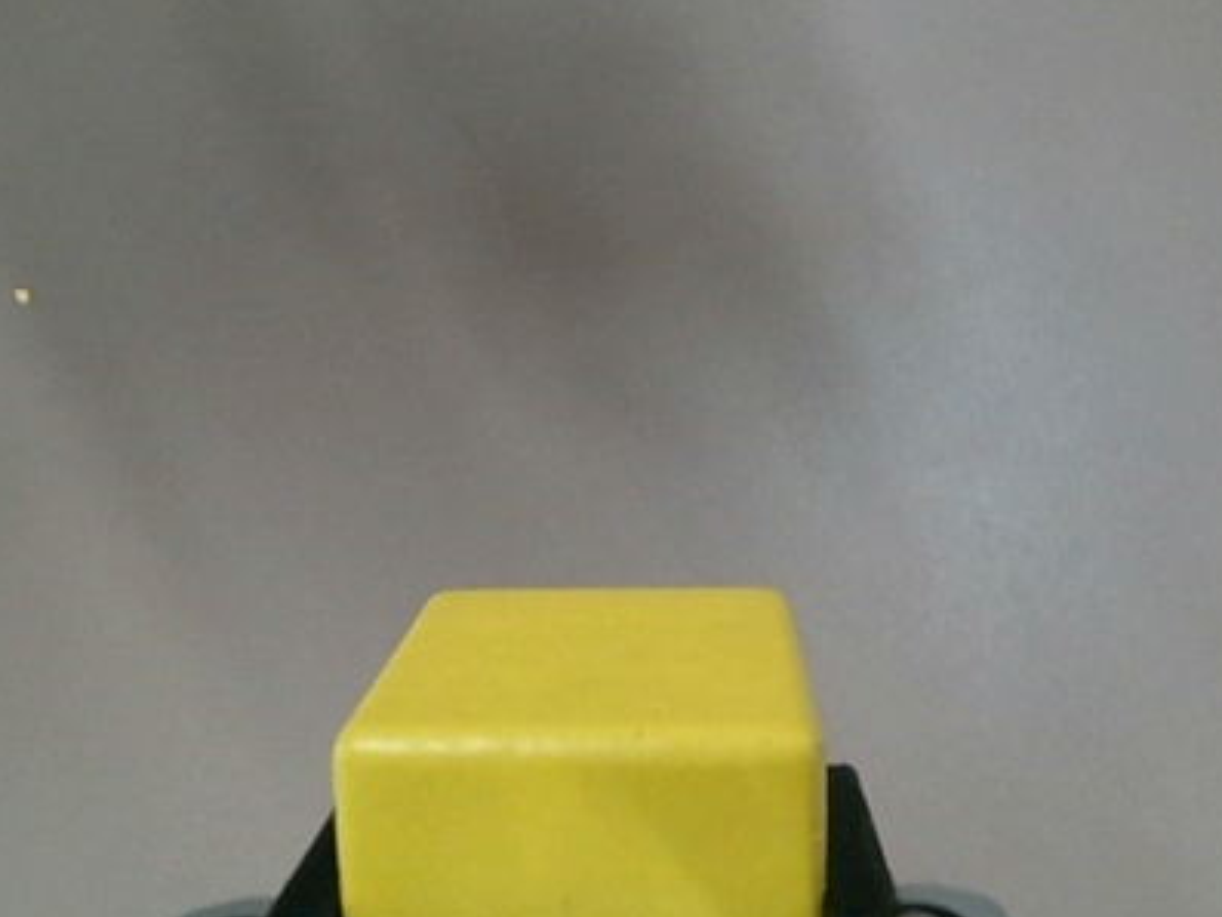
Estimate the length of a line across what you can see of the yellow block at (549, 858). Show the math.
Real span ≈ 5.0 cm
Edges: (343, 858), (823, 858)
Span in pixels = 823 - 343 = 480 px
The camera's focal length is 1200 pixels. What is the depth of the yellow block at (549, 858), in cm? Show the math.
Depth = focal length × real span / span in pixels = 1200 × 5.0 / 480 = 12.5 cm
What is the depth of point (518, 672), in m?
0.140
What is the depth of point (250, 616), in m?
0.414
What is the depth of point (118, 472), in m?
0.411
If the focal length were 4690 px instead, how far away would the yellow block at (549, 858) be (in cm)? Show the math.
Depth = focal length × real span / span in pixels = 4690 × 5.0 / 480 = 48.9 cm
